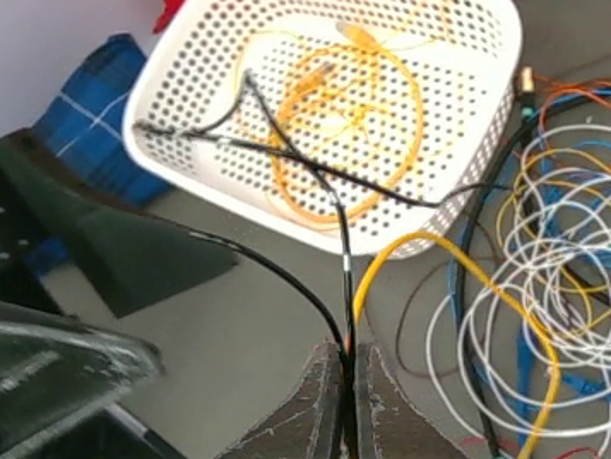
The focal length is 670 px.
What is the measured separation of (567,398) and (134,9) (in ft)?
2.296

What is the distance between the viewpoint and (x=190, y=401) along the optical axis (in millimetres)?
601

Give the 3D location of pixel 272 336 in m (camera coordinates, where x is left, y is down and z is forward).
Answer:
(0.027, 0.093, 0.584)

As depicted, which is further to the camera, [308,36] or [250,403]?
[308,36]

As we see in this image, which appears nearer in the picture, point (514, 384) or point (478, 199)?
point (514, 384)

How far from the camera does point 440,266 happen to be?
1.740 ft

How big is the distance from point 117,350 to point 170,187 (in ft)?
1.653

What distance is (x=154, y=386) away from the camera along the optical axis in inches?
24.72

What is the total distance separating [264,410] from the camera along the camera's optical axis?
0.561 meters

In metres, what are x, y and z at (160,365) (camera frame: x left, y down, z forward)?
(0.048, 0.045, 0.226)

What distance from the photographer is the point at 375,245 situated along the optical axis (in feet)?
1.787

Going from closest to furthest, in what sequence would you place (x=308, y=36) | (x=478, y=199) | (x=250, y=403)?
(x=478, y=199)
(x=250, y=403)
(x=308, y=36)

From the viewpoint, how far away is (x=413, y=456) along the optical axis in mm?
83

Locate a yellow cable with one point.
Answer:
[505, 298]

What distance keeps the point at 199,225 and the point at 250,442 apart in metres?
0.596

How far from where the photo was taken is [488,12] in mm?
517

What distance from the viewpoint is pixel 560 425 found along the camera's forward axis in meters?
0.439
